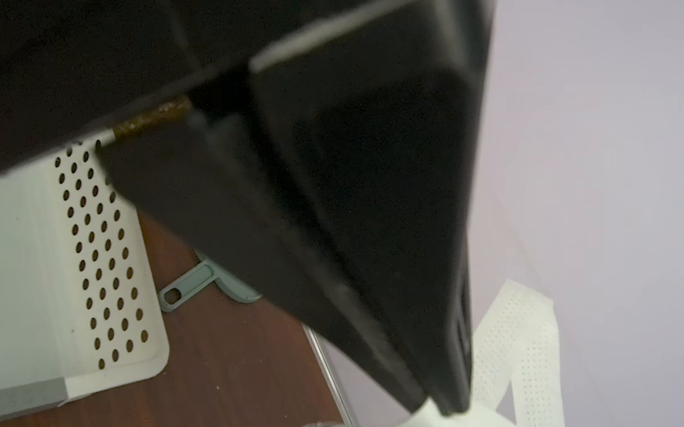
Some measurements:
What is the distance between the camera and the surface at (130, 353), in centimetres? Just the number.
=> 28.7
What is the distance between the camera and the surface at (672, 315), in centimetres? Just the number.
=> 40.3
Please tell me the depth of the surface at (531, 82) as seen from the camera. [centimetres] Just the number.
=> 47.7
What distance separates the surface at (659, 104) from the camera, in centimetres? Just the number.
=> 42.2
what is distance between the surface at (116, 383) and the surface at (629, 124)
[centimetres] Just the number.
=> 51.2
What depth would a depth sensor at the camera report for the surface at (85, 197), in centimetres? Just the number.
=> 35.9
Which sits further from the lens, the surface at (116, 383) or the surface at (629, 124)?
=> surface at (629, 124)
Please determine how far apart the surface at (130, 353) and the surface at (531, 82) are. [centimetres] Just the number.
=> 47.3
